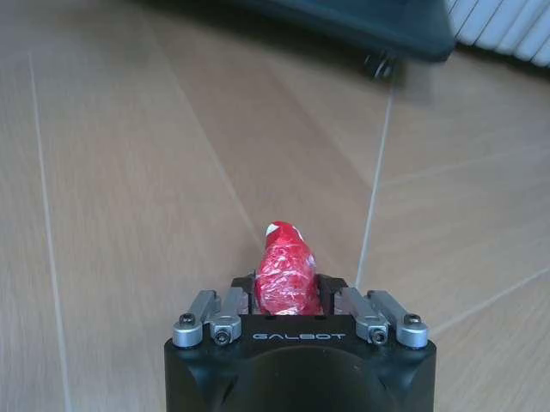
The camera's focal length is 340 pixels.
### What distance is there between the point at 147,158 and the parquet floor at 130,172?
~0.022 meters

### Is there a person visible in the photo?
No, there is no person visible in the photo.

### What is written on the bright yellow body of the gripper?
The body of the gripper is black rather than yellow, and it reads "GALBOT".

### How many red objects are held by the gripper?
The gripper is holding one red object.

### How much distance separates the camera from the point at 362,168?
~0.357 meters

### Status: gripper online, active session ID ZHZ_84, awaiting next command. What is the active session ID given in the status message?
The active session ID is ZHZ_84.

